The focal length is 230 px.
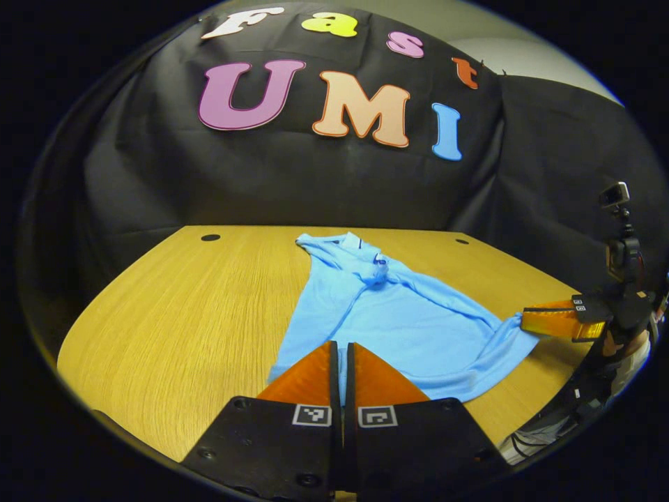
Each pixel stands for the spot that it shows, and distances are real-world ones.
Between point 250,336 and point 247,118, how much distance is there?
2.113 feet

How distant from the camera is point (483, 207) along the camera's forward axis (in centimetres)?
77.3

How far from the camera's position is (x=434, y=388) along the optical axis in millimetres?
150

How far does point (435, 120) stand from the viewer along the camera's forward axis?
2.079 feet

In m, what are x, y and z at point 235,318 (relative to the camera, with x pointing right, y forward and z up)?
(-0.125, 0.250, -0.095)

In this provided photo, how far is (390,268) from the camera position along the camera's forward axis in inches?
15.61

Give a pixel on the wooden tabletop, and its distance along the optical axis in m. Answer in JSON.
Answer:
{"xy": [179, 314], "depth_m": 0.234}

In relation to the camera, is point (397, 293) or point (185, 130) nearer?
point (397, 293)

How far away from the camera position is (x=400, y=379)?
3.68 inches

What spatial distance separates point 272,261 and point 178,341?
25.6 centimetres

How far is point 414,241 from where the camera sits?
62.7 centimetres

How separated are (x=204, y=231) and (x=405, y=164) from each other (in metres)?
0.681

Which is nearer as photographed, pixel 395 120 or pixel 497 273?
pixel 497 273

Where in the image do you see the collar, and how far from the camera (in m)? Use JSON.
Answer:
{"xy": [352, 241], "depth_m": 0.544}

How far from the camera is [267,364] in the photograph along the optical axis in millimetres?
188

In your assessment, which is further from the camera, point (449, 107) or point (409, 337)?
point (449, 107)

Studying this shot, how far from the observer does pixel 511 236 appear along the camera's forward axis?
64.6cm

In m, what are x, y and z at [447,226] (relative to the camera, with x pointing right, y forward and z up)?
(0.452, 0.807, 0.116)

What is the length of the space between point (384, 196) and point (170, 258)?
0.649 metres
